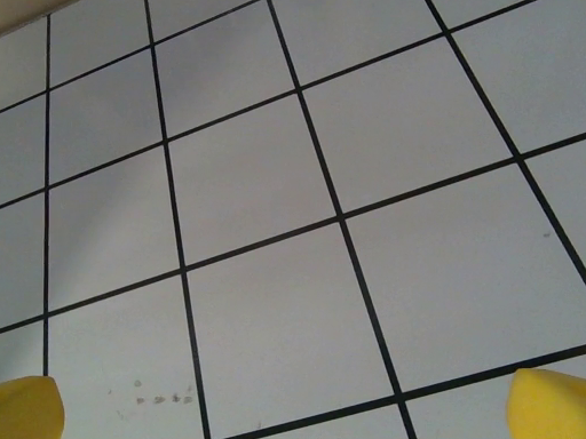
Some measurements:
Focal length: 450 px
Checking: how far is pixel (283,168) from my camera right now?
Close to 28.3 cm.
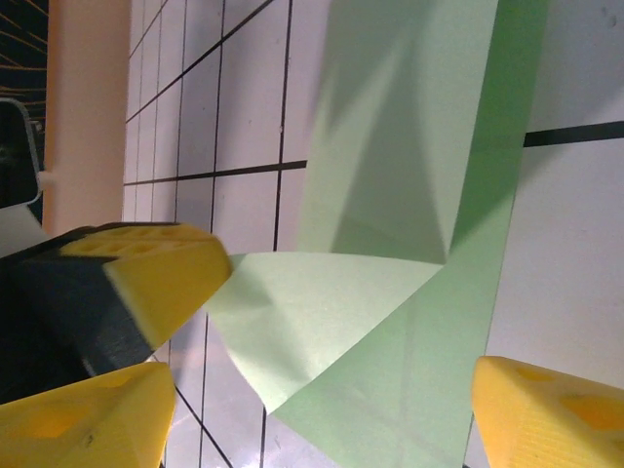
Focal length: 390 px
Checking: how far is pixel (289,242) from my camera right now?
Close to 20.5 cm.
